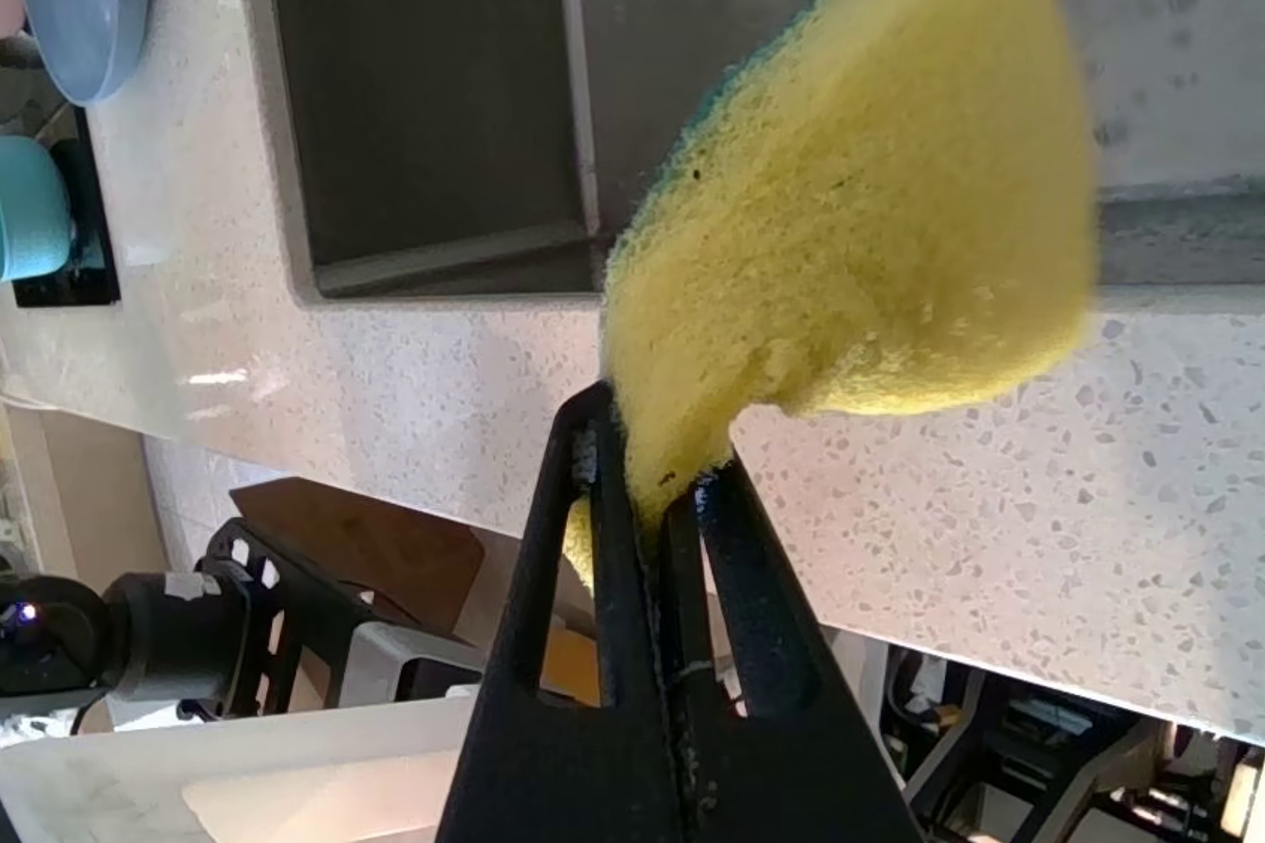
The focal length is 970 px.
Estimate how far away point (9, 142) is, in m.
0.800
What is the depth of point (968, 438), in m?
0.268
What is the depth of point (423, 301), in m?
0.452
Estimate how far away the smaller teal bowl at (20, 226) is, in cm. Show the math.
True size ≈ 11.6 cm
Edges: (3, 136), (30, 277)
Size in the image = √((30 - 3)² + (277 - 136)²) = 144 px
Distance = focal length · true size / size in the image = 970 · 11.6 / 144 = 78.1 cm
